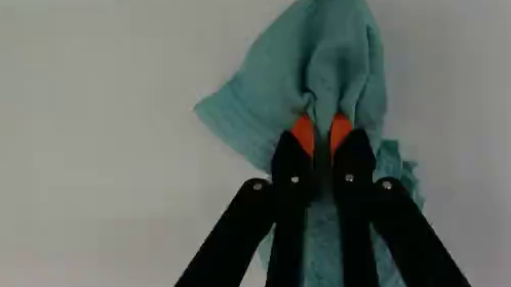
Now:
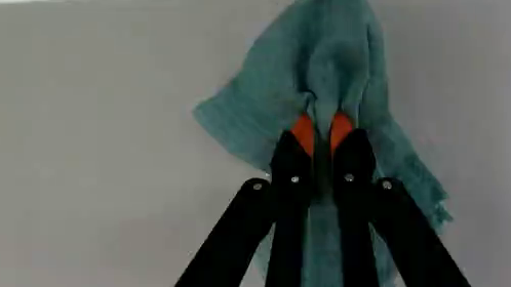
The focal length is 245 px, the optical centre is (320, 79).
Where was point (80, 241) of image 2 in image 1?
[94, 181]
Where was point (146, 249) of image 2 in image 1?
[160, 189]
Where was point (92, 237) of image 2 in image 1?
[107, 177]
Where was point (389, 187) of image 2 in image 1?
on the gripper
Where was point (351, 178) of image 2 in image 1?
on the gripper
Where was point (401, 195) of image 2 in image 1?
on the gripper
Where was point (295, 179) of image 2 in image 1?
on the gripper
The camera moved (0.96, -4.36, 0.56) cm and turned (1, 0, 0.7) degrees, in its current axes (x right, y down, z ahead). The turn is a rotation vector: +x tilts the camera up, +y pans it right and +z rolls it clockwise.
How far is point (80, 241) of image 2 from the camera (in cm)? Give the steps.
Match in image 1: (94, 181)
Lens distortion: too large to triangulate
Depth ≈ 19.9 cm
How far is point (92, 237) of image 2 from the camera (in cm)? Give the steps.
Match in image 1: (107, 177)
Lens distortion: too large to triangulate
Depth ≈ 20.1 cm
